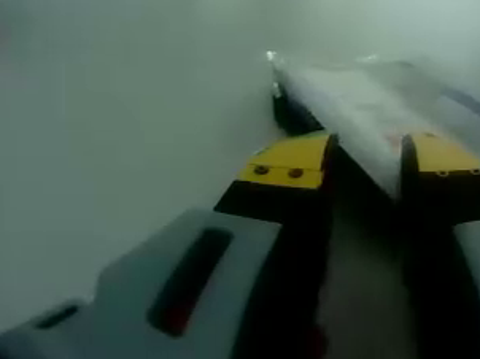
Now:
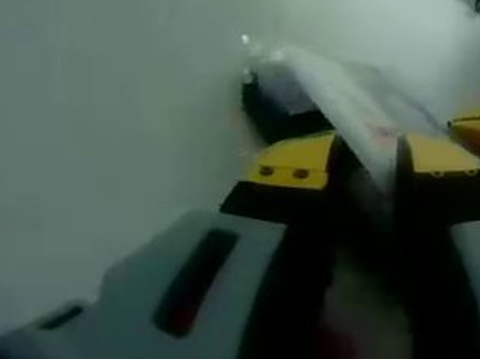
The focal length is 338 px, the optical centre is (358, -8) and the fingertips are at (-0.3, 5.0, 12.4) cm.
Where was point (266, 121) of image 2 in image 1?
[299, 129]
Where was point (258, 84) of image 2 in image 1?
[287, 97]
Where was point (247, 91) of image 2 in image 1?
[277, 104]
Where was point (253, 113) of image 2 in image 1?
[284, 124]
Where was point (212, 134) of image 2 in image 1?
[241, 144]
